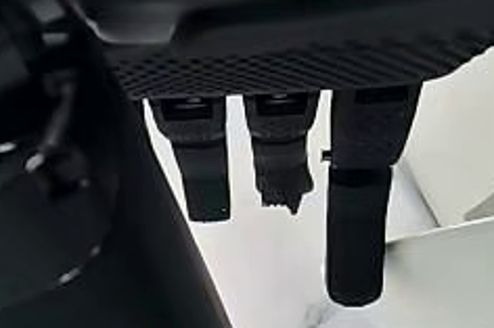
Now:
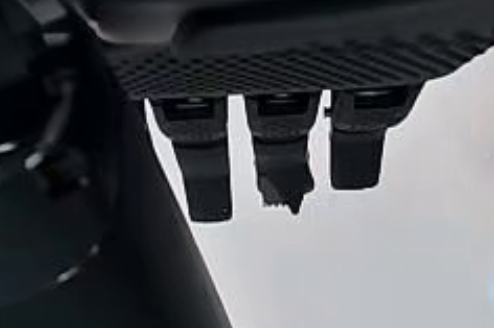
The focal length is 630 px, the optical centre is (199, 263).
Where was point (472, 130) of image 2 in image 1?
out of view
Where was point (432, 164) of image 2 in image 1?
out of view
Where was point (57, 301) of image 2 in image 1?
on the gripper
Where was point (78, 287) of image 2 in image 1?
on the gripper
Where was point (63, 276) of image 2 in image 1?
on the gripper
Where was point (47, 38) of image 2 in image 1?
on the gripper
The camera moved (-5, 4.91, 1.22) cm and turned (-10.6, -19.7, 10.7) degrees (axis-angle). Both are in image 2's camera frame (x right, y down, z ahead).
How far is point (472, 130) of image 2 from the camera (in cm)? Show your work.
In image 1: out of view, so can't triangulate
Estimated depth ≈ 48.8 cm
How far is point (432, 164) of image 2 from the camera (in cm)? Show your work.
In image 1: out of view, so can't triangulate
Estimated depth ≈ 50.7 cm
